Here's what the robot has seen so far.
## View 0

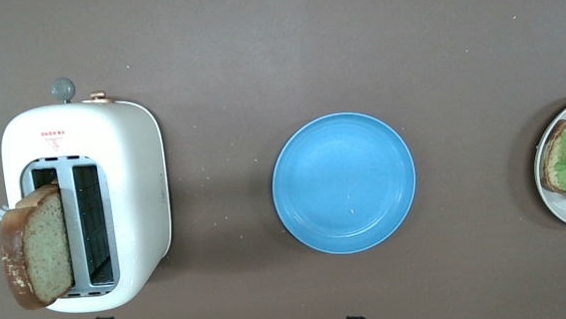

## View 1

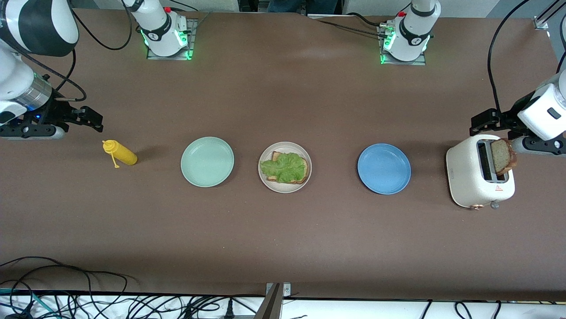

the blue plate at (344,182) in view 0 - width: 0.20 m
